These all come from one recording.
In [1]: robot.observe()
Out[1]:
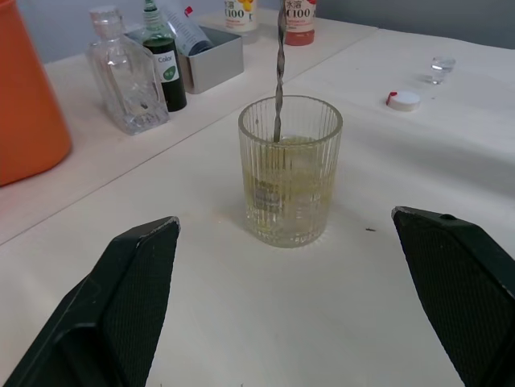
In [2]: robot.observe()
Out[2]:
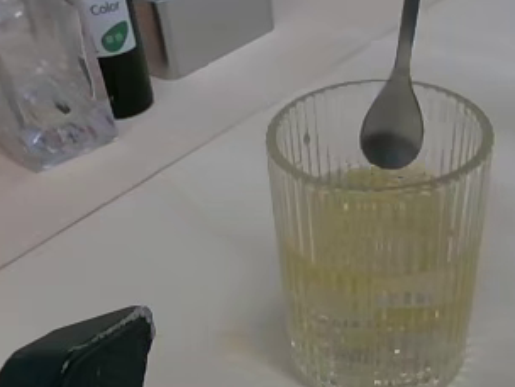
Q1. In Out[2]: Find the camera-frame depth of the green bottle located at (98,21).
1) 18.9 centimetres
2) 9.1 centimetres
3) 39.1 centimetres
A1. 3

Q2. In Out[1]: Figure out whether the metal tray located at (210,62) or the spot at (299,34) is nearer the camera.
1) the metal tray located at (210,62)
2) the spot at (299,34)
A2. 1

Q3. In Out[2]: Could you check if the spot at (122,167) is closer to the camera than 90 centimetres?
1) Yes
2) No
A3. 1

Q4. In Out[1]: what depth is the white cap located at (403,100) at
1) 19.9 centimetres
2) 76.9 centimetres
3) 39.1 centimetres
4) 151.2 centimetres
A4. 3

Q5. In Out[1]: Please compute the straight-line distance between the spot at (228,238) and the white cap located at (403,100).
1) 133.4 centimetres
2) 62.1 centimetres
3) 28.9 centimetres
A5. 3

